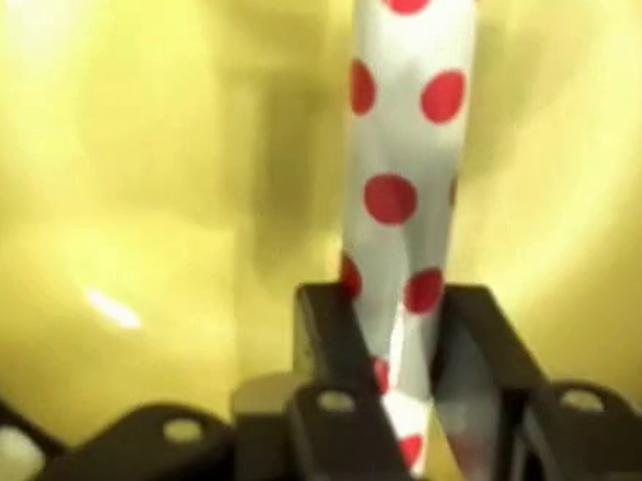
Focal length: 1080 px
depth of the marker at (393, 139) 160 millimeters
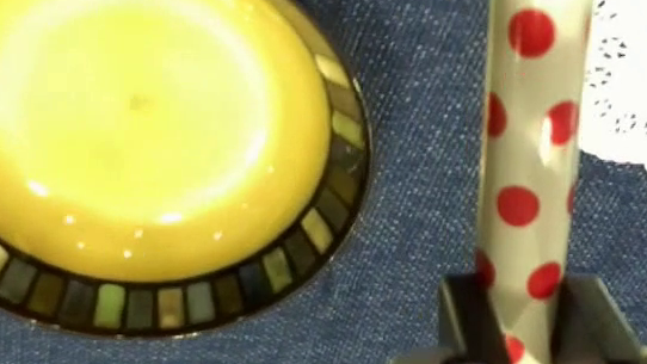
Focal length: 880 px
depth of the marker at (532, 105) 148 millimeters
